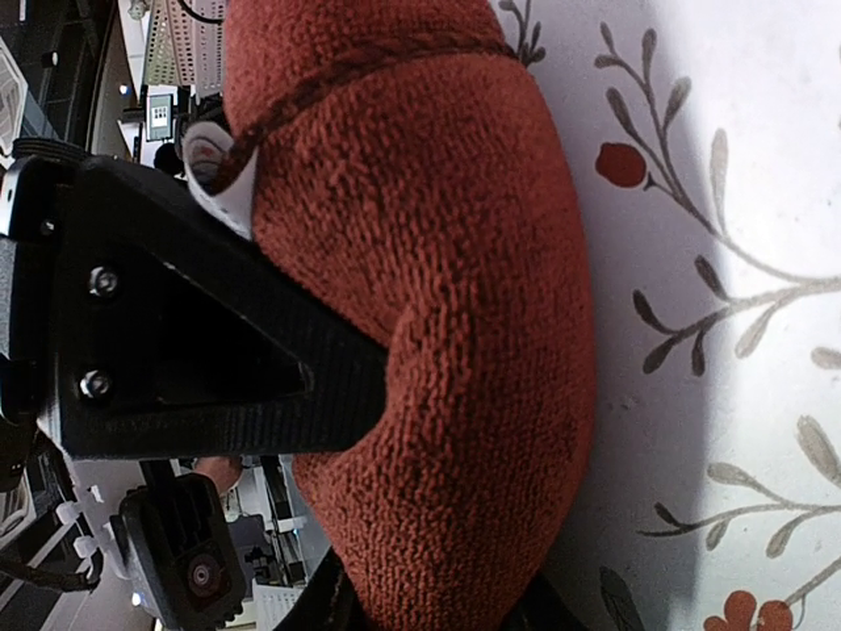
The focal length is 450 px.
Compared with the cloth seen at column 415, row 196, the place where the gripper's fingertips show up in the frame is lower.
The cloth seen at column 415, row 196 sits 3 inches from the gripper's fingertips.
